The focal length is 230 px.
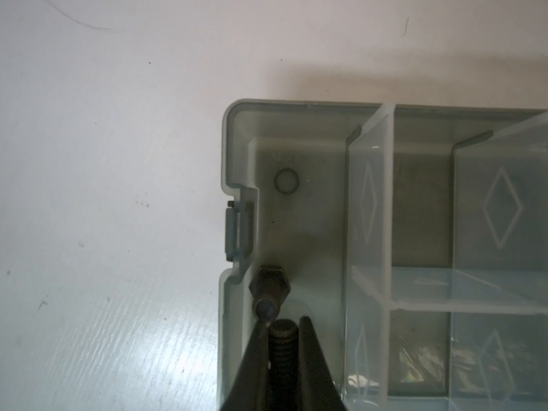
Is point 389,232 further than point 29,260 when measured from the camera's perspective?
No

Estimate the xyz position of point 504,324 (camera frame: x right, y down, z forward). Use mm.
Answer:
(105, 51, 101)

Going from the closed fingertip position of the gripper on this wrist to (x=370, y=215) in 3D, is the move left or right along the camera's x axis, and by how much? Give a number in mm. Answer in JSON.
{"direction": "right", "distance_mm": 40}

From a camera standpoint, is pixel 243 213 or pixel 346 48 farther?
pixel 346 48

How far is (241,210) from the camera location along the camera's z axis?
101 millimetres

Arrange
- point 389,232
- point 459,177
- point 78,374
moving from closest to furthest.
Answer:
1. point 389,232
2. point 459,177
3. point 78,374

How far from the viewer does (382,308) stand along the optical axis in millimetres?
86

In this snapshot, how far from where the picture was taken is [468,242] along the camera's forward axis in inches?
4.91

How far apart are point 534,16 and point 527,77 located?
3.8 centimetres

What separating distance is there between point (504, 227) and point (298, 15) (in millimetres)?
161

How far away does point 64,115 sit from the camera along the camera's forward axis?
0.501 ft

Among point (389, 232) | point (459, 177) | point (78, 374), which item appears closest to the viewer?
point (389, 232)

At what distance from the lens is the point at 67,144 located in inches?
6.01

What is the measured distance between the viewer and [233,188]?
0.098 metres

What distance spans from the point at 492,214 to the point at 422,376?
10.0 cm

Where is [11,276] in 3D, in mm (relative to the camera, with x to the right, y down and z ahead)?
(-166, 42, 155)

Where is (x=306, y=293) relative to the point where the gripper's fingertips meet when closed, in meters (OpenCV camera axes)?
(0.017, 0.002, 0.047)

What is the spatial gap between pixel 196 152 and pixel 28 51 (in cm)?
12.5

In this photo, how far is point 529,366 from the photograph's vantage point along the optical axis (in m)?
0.090

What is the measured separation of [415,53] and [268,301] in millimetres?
167

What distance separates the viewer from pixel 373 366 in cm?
9.4

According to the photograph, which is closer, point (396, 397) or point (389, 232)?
point (389, 232)

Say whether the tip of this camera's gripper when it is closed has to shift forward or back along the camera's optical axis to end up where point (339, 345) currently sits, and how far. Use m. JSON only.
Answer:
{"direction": "forward", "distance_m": 0.046}

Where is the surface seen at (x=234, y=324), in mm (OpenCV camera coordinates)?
(-18, 51, 107)

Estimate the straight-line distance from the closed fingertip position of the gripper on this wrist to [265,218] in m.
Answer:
0.064

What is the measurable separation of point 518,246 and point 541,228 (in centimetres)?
1.2

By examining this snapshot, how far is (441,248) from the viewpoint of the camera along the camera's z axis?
0.137 metres
